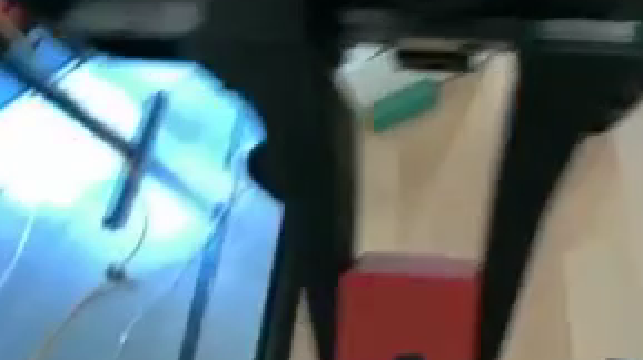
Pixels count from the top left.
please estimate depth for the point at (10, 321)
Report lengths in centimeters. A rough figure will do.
329cm

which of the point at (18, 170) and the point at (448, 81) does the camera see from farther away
the point at (18, 170)

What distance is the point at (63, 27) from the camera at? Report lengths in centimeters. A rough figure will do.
19cm

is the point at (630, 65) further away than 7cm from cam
yes

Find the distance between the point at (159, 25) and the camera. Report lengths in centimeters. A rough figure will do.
19cm

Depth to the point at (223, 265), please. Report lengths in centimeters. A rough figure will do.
245cm

